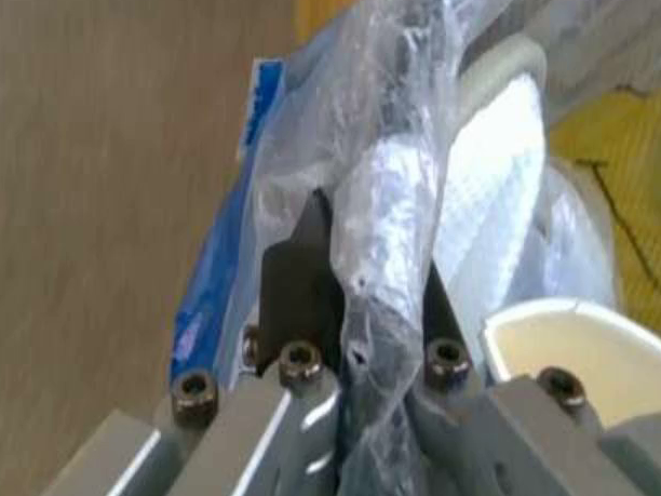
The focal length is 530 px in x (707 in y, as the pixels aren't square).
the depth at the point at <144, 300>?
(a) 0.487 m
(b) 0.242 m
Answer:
a
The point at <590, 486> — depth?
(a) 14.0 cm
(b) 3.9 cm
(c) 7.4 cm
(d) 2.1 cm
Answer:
c
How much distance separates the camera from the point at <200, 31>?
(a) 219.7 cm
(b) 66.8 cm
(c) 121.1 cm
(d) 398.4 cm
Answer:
b
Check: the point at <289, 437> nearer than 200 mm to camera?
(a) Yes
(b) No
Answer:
a
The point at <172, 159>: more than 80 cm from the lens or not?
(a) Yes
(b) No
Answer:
b
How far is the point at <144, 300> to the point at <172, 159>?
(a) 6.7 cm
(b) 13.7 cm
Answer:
b
